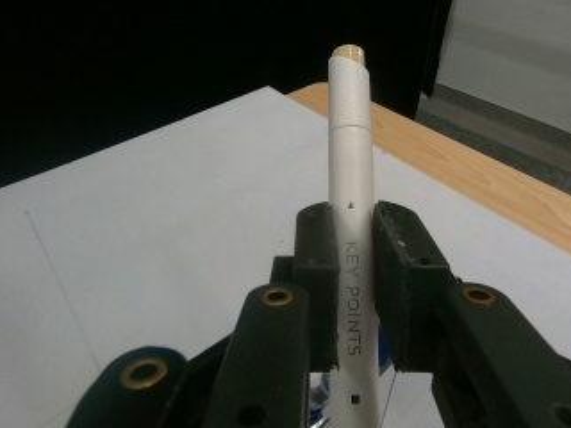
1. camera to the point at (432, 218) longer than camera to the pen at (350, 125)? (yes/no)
yes
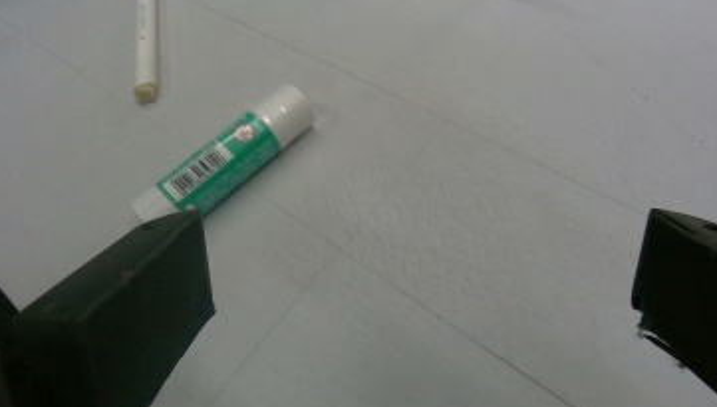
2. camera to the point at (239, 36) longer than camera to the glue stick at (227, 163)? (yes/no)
yes
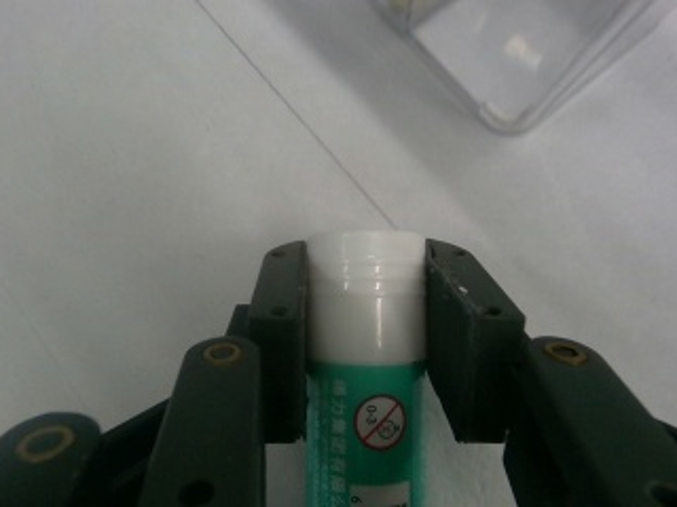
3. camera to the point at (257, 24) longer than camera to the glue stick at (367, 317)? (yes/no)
yes
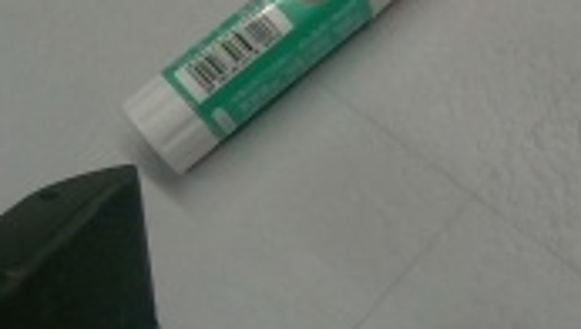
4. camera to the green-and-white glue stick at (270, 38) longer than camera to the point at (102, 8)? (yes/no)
no
